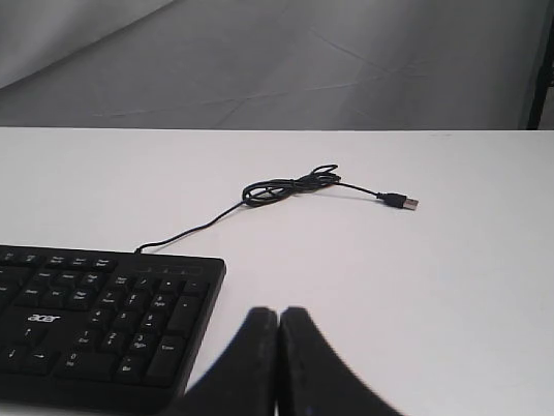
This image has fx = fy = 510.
Input: 0.34 m forward along the gripper axis — would that still leave it short of the keyboard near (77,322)?
(a) No
(b) Yes
Output: a
Input: How much left-right adjustment before the fingers are lined up with the keyboard?
(a) right 0.134 m
(b) left 0.134 m
Output: b
